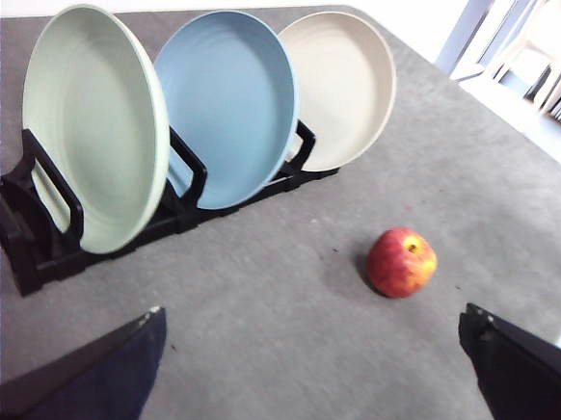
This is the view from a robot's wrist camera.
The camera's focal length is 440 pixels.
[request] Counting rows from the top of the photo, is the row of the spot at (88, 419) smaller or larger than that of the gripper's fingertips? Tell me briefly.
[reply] The row number is larger for the spot at (88, 419).
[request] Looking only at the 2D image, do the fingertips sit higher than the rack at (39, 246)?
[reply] No.
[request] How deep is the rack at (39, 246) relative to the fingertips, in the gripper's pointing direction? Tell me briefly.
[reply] Still 238mm.
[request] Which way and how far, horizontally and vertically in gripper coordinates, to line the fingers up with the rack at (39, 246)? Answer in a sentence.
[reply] Shift 240mm to the left and 74mm down.
